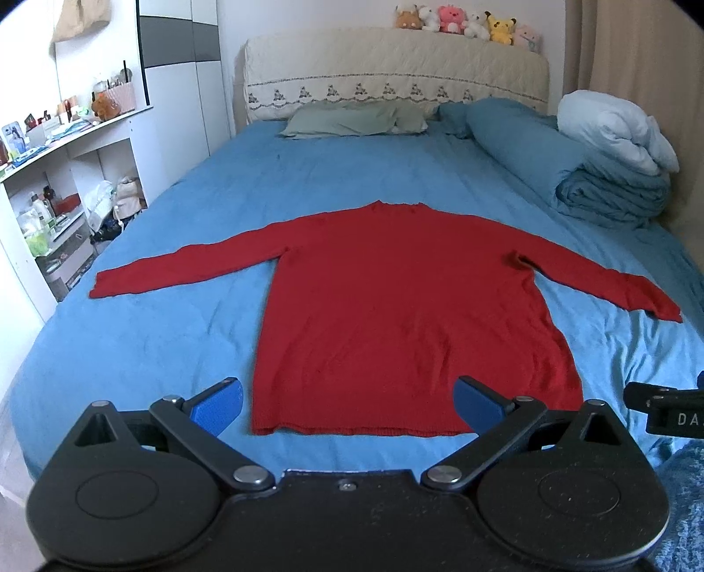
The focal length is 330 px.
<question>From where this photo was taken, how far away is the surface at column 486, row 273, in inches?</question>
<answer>20.6in</answer>
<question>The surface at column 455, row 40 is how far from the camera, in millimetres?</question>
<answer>1307mm</answer>
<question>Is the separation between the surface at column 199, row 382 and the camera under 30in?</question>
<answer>yes</answer>
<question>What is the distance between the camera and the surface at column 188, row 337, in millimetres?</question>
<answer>427mm</answer>
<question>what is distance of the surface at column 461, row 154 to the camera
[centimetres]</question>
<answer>109.7cm</answer>
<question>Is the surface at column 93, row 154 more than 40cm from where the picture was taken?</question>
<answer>yes</answer>
